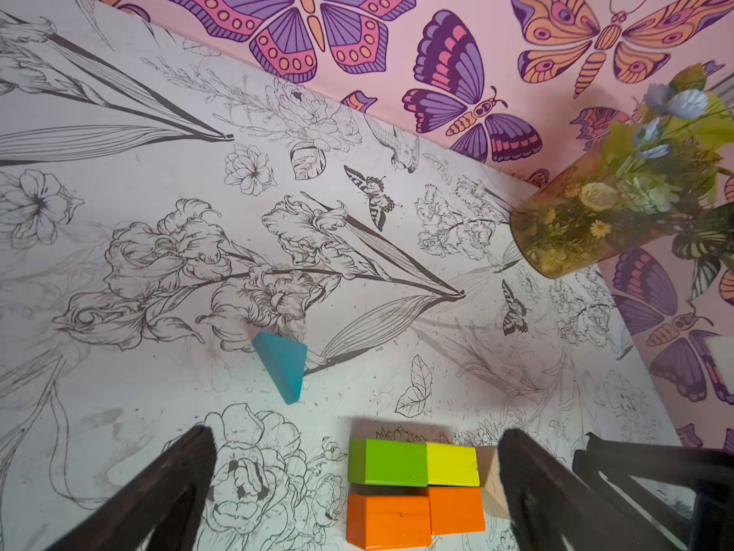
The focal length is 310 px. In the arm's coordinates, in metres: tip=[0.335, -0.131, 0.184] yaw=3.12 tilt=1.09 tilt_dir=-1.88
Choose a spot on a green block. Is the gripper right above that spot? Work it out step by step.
Green block: at (384, 462)
Going straight down, the gripper lands at: (244, 462)
Error right in the image ~ 0.103 m
Error up in the image ~ 0.000 m
Image right, in the arm's axes = (cos(yaw), sin(yaw)) = (cos(3.12), sin(3.12)) = (-1.000, 0.022)
Image up, in the arm's axes = (-sin(yaw), cos(yaw)) = (-0.022, -1.000)
Move = error right * image right + error up * image up = 0.103 * (-1.000, 0.022) + 0.000 * (-0.022, -1.000) = (-0.103, 0.002) m
New position = tip + move = (0.335, -0.131) + (-0.103, 0.002) = (0.232, -0.129) m
Length of the move = sqrt((-0.103)**2 + 0.002**2) = 0.103 m
Lined up (within 0.02 m)? 0.103 >= 0.02, so no
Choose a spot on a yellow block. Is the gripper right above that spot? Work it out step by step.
Yellow block: at (452, 462)
Going straight down, the gripper lands at: (244, 462)
Error right in the image ~ 0.175 m
Error up in the image ~ 0.001 m
Image right, in the arm's axes = (cos(yaw), sin(yaw)) = (cos(3.12), sin(3.12)) = (-1.000, 0.022)
Image up, in the arm's axes = (-sin(yaw), cos(yaw)) = (-0.022, -1.000)
Move = error right * image right + error up * image up = 0.175 * (-1.000, 0.022) + 0.001 * (-0.022, -1.000) = (-0.175, 0.003) m
New position = tip + move = (0.335, -0.131) + (-0.175, 0.003) = (0.160, -0.128) m
Length of the move = sqrt((-0.175)**2 + 0.003**2) = 0.175 m
Lined up (within 0.02 m)? 0.175 >= 0.02, so no
